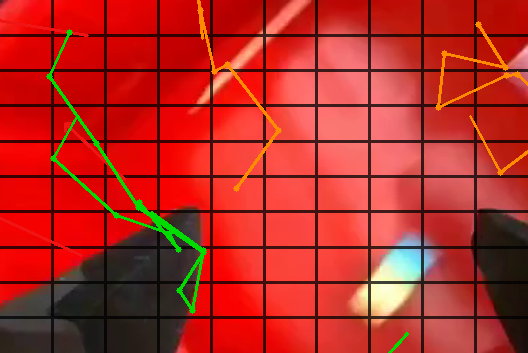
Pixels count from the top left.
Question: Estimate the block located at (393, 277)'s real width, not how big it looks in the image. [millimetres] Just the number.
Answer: 38

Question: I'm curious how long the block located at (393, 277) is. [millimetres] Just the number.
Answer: 92

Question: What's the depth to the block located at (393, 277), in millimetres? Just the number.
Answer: 398

